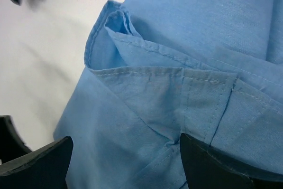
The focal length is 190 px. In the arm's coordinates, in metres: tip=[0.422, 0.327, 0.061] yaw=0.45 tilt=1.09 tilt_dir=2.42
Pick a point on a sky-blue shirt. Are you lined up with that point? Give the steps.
Sky-blue shirt: at (160, 81)
Spot straight below the gripper: (135, 138)
Gap right in the image ≈ 0.028 m
Gap up in the image ≈ 0.044 m
Image right, in the arm's axes = (cos(yaw), sin(yaw)) = (cos(0.45), sin(0.45)) = (0.900, 0.435)
Image up, in the arm's axes = (-sin(yaw), cos(yaw)) = (-0.435, 0.900)
Move = gap right × image right + gap up × image up = 0.028 × (0.900, 0.435) + 0.044 × (-0.435, 0.900) = (0.006, 0.052) m
Target = tip + move = (0.422, 0.327) + (0.006, 0.052) = (0.428, 0.379) m
Distance to move = √(0.006² + 0.052²) = 0.052 m
Lined up (within 0.02 m)? 0.052 ≥ 0.02, so no
